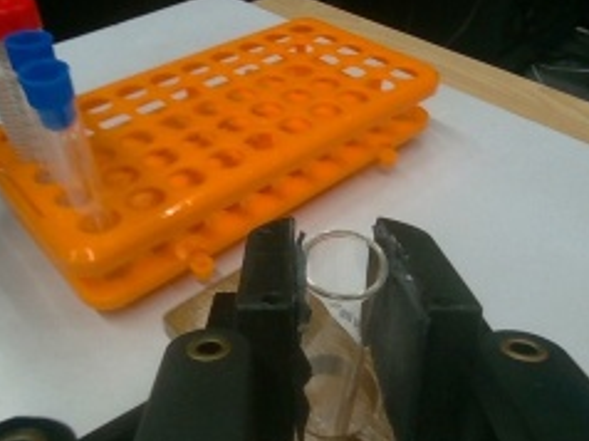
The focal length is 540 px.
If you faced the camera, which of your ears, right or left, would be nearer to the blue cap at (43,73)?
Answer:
right
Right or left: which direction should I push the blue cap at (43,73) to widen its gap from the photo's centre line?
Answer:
left
